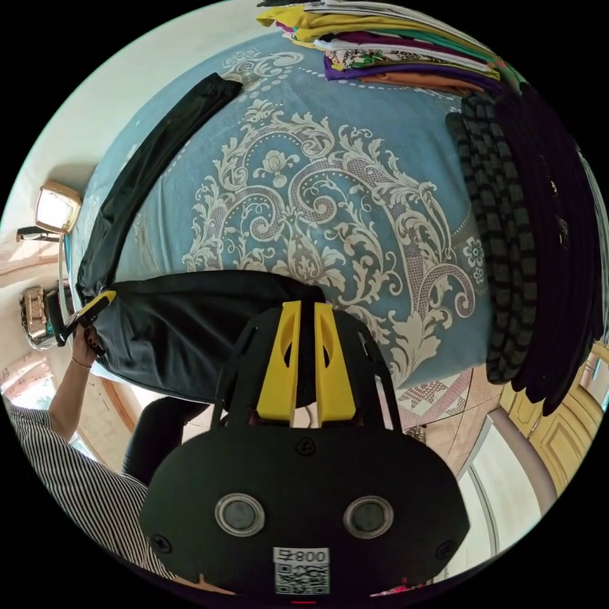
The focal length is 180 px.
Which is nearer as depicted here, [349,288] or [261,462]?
[261,462]

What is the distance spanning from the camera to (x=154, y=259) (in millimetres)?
274

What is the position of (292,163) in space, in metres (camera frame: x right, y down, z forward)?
(-0.020, -0.203, 0.196)

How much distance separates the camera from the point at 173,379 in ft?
1.011

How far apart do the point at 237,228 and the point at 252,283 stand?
0.277ft

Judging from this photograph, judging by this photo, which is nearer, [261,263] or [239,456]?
[239,456]

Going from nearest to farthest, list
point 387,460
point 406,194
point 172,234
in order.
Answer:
point 387,460
point 406,194
point 172,234

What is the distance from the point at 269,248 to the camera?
225mm

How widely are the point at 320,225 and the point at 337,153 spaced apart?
4.29 inches

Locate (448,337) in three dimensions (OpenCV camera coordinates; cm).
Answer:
(19.1, 3.5, 19.5)

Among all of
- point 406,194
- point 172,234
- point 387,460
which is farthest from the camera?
point 172,234

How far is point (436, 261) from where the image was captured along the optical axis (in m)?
0.186

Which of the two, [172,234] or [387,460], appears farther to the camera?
[172,234]

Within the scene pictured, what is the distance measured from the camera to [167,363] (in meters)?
0.304

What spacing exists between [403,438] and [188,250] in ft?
1.121

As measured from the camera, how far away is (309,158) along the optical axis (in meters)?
0.189

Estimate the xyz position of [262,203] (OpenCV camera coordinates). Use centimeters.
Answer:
(-6.0, -14.7, 21.5)

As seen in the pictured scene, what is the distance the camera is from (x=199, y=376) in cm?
28.5

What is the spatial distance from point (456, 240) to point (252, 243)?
10.90 inches

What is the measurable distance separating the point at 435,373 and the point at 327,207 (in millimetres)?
272

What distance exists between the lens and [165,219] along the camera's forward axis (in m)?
0.252

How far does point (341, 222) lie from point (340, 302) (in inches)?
3.91

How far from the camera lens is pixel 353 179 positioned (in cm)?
18.5
